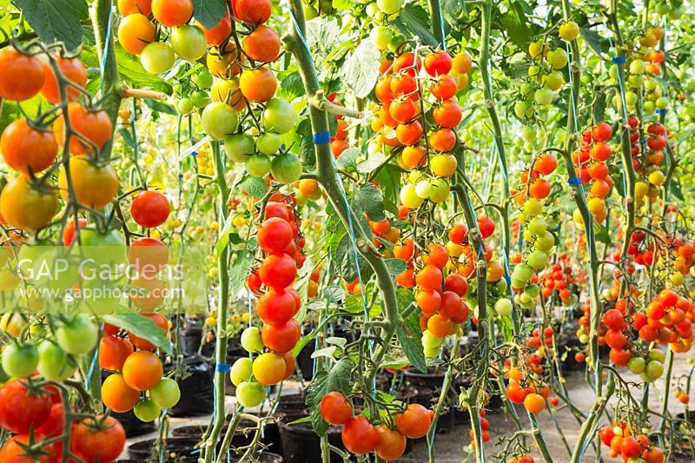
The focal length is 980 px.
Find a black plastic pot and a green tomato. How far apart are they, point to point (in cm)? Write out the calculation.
Black plastic pot: pixel (195, 389), depth ≈ 309.3 cm
Green tomato: pixel (54, 362), depth ≈ 61.6 cm
Offset in the image plane ≈ 50.9 cm
Depth offset = 309.3 − 61.6 = 247.7 cm
Distance = √(offset in the image plane² + depth offset²) = √(50.9² + 247.7²) = 252.9 cm
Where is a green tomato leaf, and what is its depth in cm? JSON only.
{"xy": [326, 387], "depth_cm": 91.0}
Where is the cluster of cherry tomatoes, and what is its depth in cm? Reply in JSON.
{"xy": [272, 306], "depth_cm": 84.6}
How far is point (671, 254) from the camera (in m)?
1.66
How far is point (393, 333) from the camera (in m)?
0.93
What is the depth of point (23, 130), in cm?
61.2
